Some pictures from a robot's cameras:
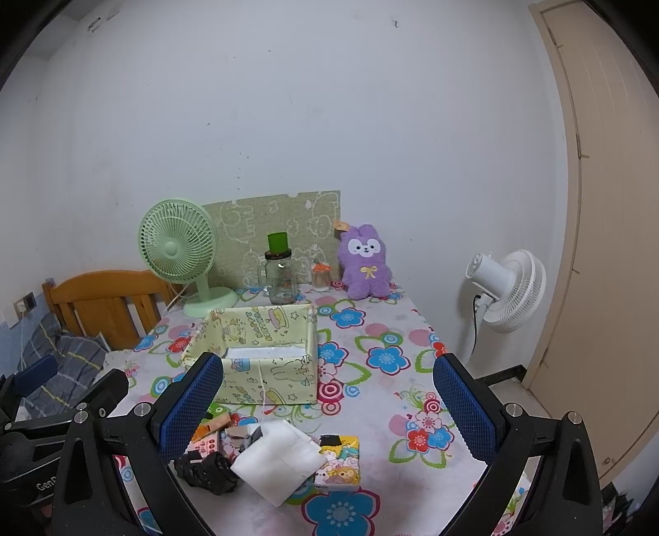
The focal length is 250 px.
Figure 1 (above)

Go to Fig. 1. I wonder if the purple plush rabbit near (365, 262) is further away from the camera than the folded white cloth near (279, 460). Yep.
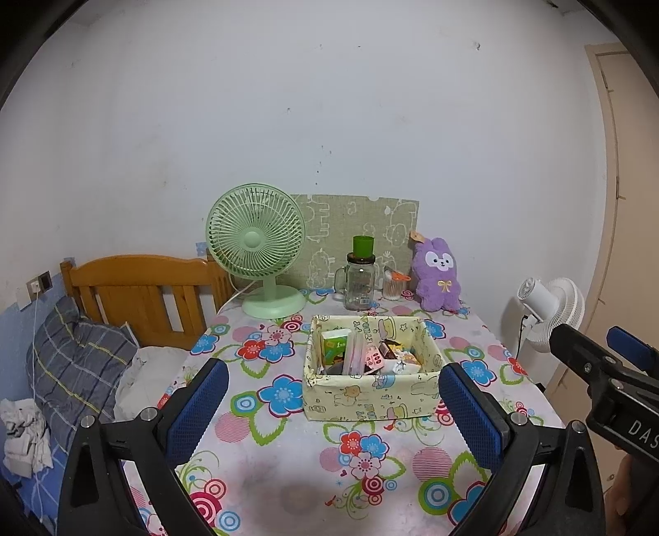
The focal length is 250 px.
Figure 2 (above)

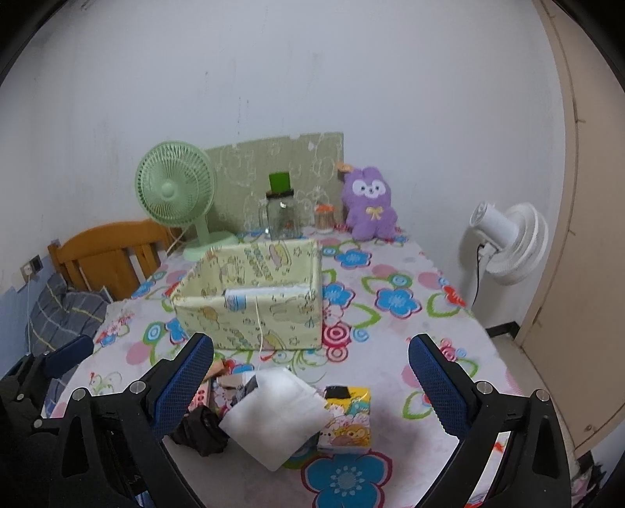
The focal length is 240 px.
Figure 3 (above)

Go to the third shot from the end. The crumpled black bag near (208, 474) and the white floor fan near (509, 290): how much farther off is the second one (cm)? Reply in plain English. That's about 44.9 centimetres.
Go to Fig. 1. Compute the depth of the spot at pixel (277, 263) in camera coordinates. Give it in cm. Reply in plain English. Looks like 63.5 centimetres.
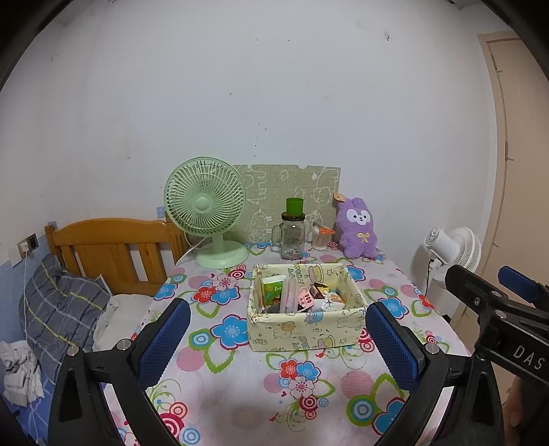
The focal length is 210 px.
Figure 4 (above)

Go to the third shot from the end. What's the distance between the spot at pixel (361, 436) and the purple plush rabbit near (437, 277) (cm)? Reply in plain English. Around 47.7 centimetres.
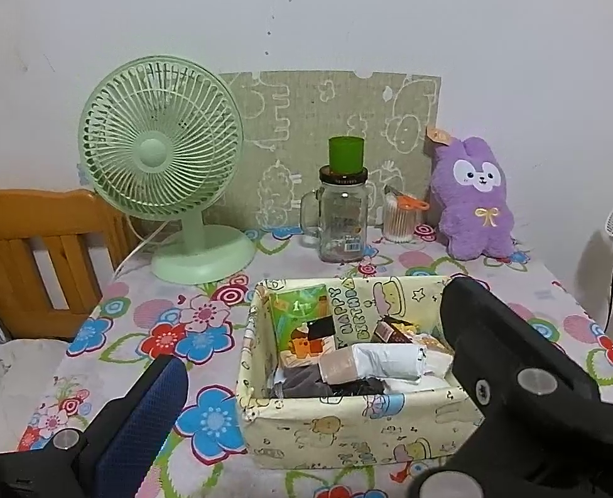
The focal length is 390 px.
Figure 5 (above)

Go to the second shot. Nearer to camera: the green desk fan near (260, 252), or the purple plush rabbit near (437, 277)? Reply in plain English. The closer one is the green desk fan.
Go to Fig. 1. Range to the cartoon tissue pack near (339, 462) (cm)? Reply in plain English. Roughly 23.5 centimetres from the viewpoint.
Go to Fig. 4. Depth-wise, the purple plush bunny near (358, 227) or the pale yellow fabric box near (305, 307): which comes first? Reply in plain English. The pale yellow fabric box, by the look of it.
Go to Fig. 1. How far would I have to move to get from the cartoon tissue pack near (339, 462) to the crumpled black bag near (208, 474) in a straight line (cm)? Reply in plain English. Looks like 15.0 centimetres.
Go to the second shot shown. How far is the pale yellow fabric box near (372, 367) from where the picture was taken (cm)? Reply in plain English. That's 36.0 centimetres.
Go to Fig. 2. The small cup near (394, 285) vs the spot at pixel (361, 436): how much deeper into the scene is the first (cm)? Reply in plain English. By about 38.1 centimetres.
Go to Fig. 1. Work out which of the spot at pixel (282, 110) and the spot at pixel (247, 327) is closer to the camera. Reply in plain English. The spot at pixel (247, 327), by the look of it.
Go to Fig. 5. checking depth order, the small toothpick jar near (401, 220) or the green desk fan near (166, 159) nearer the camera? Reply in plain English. the green desk fan
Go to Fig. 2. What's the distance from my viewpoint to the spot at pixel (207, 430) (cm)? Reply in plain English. It's about 29.9 centimetres away.
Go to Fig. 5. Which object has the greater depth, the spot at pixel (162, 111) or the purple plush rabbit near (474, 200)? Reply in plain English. I think the purple plush rabbit near (474, 200).
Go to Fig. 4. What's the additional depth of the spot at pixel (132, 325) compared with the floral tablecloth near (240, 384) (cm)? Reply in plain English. About 18.1 centimetres.
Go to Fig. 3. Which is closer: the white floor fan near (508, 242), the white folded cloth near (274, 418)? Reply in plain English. It's the white folded cloth.
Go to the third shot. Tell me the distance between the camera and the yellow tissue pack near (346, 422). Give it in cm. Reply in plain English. 19.3 centimetres.
